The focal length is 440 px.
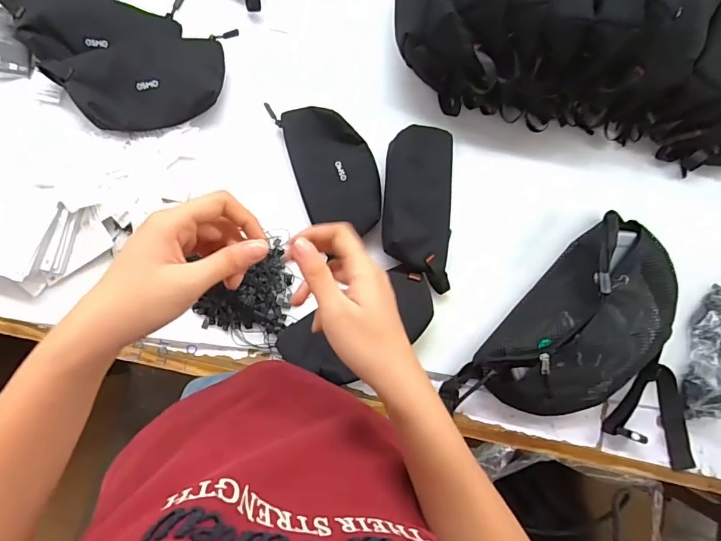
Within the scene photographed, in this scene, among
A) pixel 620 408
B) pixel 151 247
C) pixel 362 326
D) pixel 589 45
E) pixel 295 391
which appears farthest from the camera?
pixel 620 408

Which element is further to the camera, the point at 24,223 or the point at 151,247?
the point at 24,223

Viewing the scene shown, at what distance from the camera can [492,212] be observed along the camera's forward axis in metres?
0.62

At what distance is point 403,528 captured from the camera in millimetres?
263

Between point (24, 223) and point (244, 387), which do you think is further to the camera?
point (24, 223)

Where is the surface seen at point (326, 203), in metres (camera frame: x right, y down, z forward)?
(-0.043, -0.084, 0.550)

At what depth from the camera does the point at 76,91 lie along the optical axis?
51.9 cm

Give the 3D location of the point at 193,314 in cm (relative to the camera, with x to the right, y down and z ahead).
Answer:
(-20.0, 5.3, 52.5)

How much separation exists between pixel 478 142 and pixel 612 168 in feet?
0.60

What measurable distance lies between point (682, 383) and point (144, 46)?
2.614ft

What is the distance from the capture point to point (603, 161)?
59.3cm

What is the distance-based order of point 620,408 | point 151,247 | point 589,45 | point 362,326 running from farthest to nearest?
point 620,408
point 589,45
point 362,326
point 151,247

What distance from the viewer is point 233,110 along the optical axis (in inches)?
22.42

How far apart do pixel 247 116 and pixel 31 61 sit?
0.28 metres

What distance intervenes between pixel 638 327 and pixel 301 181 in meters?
0.44

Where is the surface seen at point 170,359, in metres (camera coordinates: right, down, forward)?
(-0.227, 0.107, 0.524)

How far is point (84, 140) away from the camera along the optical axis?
1.793ft

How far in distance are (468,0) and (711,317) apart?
0.48 metres

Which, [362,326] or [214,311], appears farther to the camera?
[214,311]

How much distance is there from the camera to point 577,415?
55.1 centimetres

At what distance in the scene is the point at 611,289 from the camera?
497mm

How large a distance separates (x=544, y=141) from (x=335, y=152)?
0.942 ft

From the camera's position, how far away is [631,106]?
0.55m
